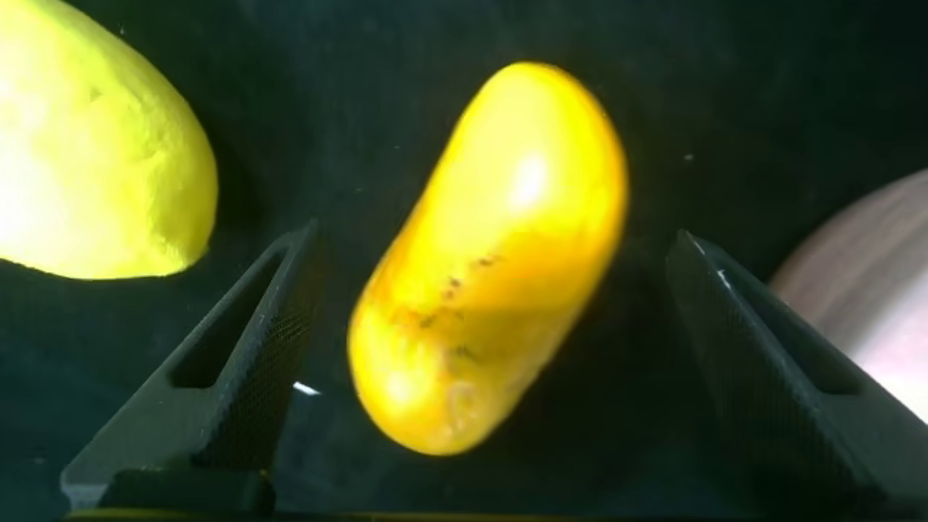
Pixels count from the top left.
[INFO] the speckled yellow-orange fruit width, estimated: 52 millimetres
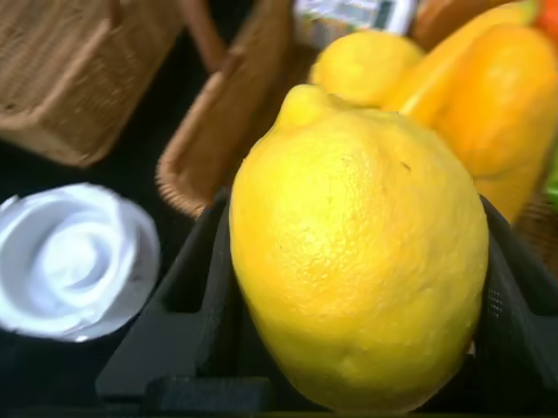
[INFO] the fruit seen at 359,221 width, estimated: 66 millimetres
